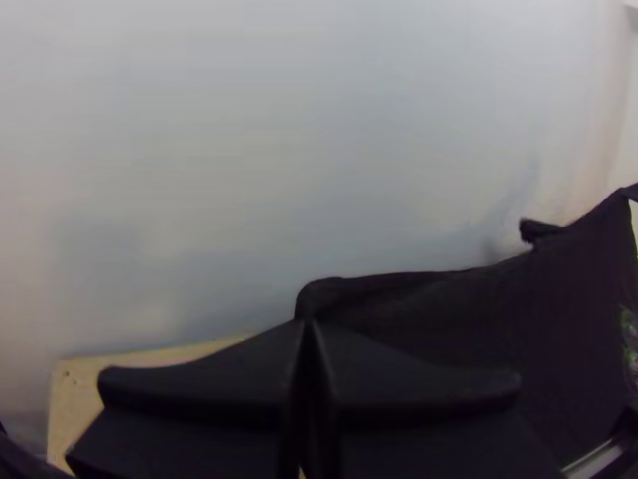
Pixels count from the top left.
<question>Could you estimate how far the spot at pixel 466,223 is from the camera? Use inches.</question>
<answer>22.5</answer>
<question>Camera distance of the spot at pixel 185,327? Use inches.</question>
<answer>15.5</answer>
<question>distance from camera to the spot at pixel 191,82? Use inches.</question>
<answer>10.1</answer>
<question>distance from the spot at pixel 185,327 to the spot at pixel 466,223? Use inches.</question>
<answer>21.4</answer>
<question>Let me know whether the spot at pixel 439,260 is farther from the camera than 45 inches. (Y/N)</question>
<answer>N.</answer>
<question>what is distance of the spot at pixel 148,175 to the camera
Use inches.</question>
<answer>11.1</answer>
